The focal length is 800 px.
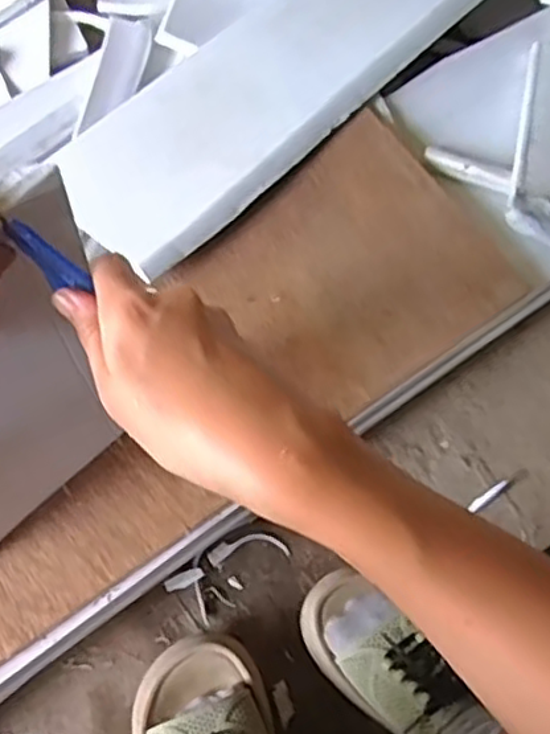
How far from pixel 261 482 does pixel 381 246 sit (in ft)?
1.366

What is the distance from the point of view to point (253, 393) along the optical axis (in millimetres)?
284

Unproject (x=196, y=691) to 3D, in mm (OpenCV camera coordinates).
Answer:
(-59, 243, 576)

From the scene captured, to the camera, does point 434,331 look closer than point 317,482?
No

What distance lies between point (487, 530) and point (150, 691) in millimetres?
388

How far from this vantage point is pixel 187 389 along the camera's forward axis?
0.939 feet

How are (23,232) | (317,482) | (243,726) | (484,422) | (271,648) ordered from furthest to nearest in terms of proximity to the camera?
(484,422) > (271,648) > (243,726) > (23,232) > (317,482)

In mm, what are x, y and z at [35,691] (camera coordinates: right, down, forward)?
(-188, 254, 594)

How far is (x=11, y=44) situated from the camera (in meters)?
0.781

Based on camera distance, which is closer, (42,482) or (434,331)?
(42,482)

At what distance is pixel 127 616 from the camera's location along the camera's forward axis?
0.628m

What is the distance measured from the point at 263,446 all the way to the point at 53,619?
13.81 inches

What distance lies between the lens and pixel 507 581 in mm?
266

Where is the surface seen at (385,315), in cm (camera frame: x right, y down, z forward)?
(8.5, -3.9, 63.7)

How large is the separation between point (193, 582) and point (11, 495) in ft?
0.549

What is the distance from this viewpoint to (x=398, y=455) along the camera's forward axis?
0.687 metres

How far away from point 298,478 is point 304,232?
1.376ft

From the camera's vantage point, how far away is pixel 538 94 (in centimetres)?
72.8

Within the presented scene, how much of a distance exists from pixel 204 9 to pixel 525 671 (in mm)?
699

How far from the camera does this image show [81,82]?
763mm

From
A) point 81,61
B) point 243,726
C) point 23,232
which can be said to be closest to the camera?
point 23,232

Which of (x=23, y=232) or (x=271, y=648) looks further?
(x=271, y=648)

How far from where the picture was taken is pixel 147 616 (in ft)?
2.062
